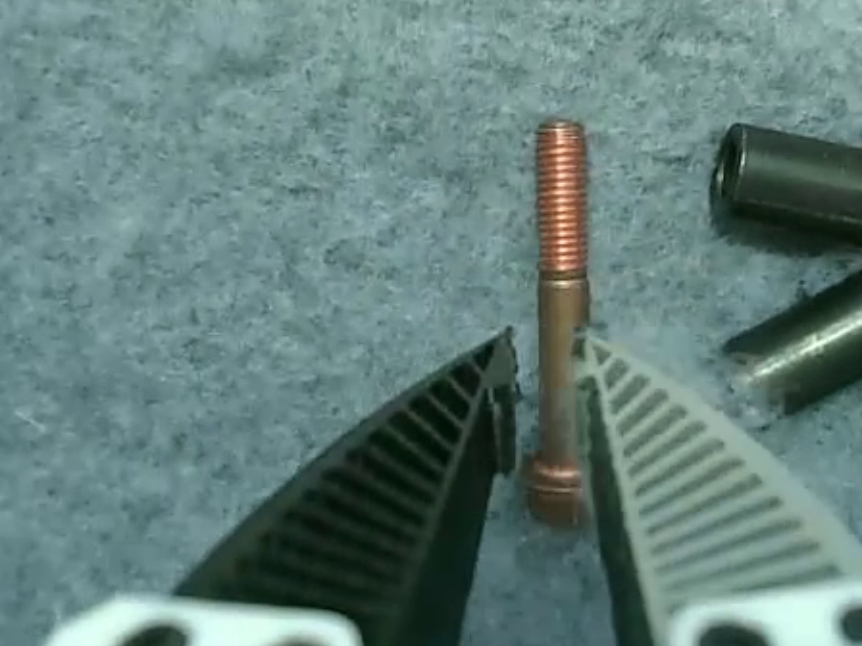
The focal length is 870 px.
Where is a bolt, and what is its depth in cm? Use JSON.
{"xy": [562, 235], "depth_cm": 15.8}
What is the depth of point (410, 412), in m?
0.114
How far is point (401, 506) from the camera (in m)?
0.098
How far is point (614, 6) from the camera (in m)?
0.159
